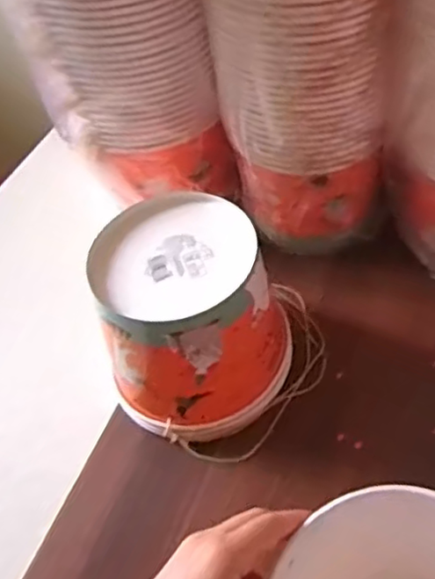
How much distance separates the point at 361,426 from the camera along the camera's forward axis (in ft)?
1.833

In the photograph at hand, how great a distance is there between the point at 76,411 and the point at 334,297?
26.9 centimetres

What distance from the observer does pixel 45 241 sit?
0.791 metres

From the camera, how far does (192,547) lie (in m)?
0.368

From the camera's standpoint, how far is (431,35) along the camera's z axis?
422 millimetres

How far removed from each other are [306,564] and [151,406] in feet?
0.570

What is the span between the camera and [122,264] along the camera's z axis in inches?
20.37

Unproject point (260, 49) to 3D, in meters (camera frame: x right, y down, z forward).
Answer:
(0.035, -0.192, 0.483)

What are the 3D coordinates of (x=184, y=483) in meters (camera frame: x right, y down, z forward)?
(-0.022, 0.159, 0.560)

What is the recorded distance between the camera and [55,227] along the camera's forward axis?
0.795 meters

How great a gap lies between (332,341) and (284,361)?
5.8 cm

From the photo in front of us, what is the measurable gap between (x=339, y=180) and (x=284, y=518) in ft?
1.070

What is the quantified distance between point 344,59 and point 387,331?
0.272m

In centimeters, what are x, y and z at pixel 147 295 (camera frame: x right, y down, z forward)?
(-4.9, 0.2, 49.6)

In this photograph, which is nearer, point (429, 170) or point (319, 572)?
point (319, 572)

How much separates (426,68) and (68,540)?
0.464 m

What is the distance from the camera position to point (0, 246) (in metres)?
0.790

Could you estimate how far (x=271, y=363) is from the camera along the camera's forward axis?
57.1 centimetres

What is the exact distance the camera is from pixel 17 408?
641mm
